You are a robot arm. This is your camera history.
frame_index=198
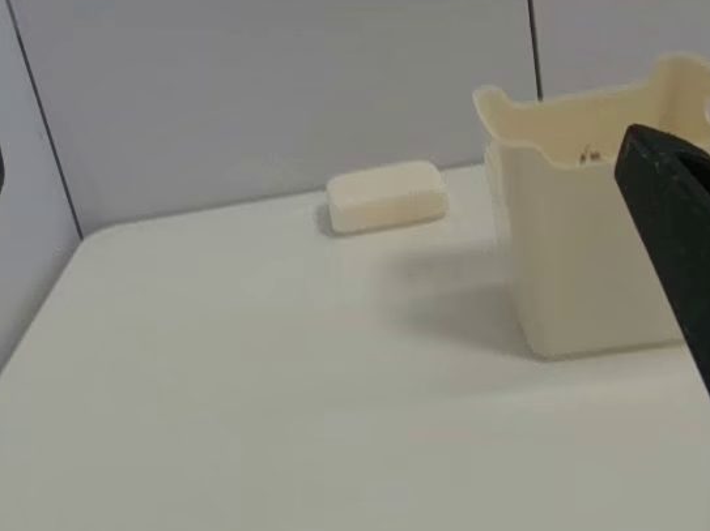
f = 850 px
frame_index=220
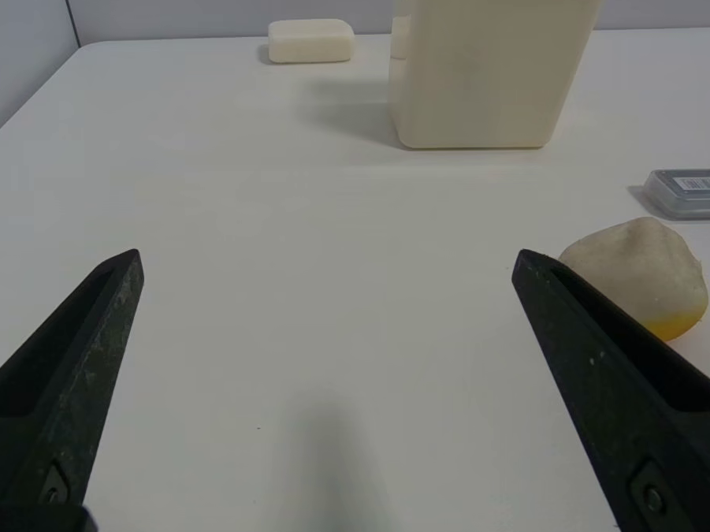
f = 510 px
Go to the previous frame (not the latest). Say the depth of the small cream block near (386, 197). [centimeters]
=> approximately 62.2cm
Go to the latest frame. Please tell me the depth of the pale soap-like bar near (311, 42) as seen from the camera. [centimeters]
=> approximately 50.0cm
